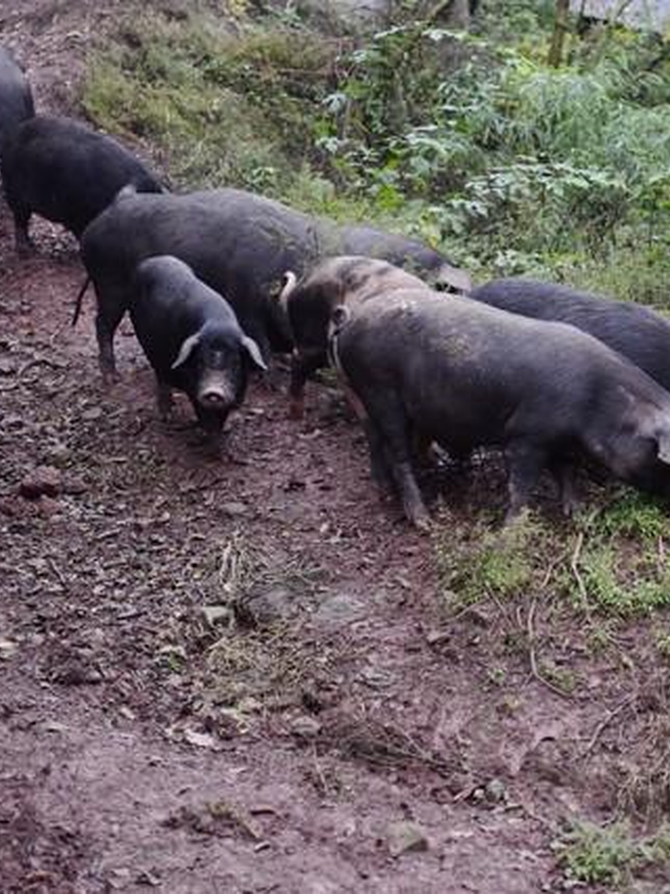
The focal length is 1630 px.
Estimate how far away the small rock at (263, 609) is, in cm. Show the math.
Opposite edges: (234, 613), (294, 598)
True size ≈ 23.7 cm
Size in pixels = √((294 - 234)² + (613 - 598)²) = 62 px
Depth = focal length × true size / size in pixels = 1630 × 23.7 / 62 = 623.1 cm
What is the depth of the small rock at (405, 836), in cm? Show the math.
Opposite edges: (384, 839), (432, 839)
True size ≈ 14.7 cm
Size in pixels = 432 - 384 = 48 px
Depth = focal length × true size / size in pixels = 1630 × 14.7 / 48 = 499.2 cm
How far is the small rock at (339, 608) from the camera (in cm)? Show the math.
Opposite edges: (311, 619), (364, 602)
True size ≈ 21.0 cm
Size in pixels = √((364 - 311)² + (619 - 602)²) = 56 px
Depth = focal length × true size / size in pixels = 1630 × 21.0 / 56 = 611.2 cm
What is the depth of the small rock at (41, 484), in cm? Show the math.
Opposite edges: (19, 483), (63, 483)
True size ≈ 19.0 cm
Size in pixels = 63 - 19 = 44 px
Depth = focal length × true size / size in pixels = 1630 × 19.0 / 44 = 703.9 cm
